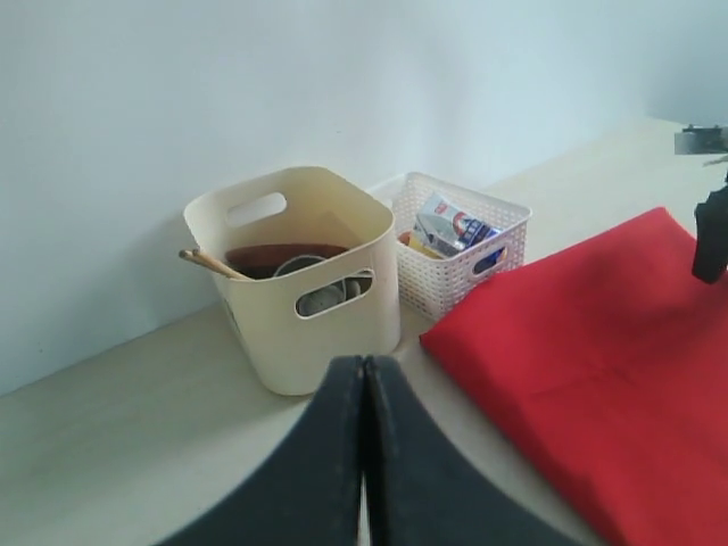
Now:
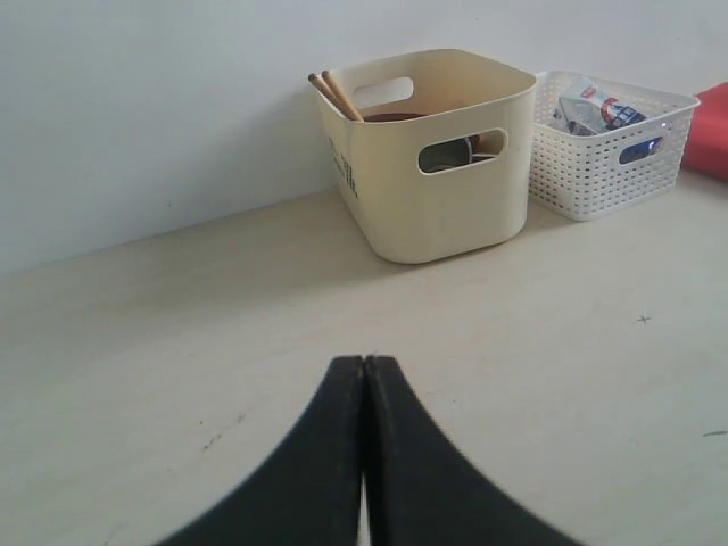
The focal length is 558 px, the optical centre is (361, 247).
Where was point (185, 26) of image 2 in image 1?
[43, 178]
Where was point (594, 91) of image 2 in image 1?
[445, 206]
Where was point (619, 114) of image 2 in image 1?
[468, 227]
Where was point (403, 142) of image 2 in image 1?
[279, 296]
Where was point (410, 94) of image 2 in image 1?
[283, 208]
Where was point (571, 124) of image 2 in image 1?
[430, 236]
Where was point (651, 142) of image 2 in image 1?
[497, 252]
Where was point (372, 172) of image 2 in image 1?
[253, 319]
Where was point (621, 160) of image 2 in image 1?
[475, 271]
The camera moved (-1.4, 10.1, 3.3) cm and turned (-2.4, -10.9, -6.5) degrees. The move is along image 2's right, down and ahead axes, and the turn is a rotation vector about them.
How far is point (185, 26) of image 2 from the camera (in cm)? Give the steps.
In image 1: (43, 178)
Lens distortion: small
Corrected for the turn = (43, 178) rotated by (2.4, 10.9, 6.5) degrees = (179, 133)
Shift in y = 133 - 26 = 107 px
Pixels from centre = 133 - 247 = -114 px
Depth = (focal length * move down - pixels from centre * move ahead) / shift = (558 * 10.1 - (-114) * 3.3) / 107 = (5635.8 - (-376.2)) / 107 = 6012 / 107 = 56.2 cm
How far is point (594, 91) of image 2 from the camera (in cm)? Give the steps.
In image 1: (445, 206)
Lens distortion: small
Corrected for the turn = (445, 206) rotated by (2.4, 10.9, 6.5) degrees = (564, 196)
Shift in y = 196 - 91 = 105 px
Pixels from centre = 196 - 247 = -51 px
Depth = (focal length * move down - pixels from centre * move ahead) / shift = (558 * 10.1 - (-51) * 3.3) / 105 = (5635.8 - (-168.3)) / 105 = 5804.1 / 105 = 55.3 cm
